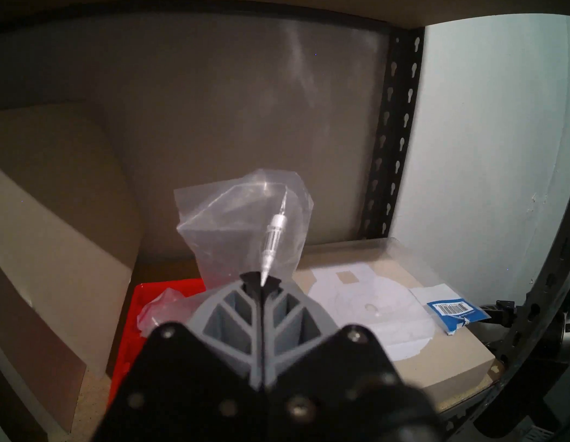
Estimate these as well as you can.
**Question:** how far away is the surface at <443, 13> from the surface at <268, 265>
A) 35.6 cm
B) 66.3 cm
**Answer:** A)

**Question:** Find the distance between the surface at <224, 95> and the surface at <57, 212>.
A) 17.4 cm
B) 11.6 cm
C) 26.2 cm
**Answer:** C)

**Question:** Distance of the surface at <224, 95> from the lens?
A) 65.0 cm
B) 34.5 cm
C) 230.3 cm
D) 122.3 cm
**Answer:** B)

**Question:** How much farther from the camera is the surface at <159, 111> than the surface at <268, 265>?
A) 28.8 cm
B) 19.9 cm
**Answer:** B)

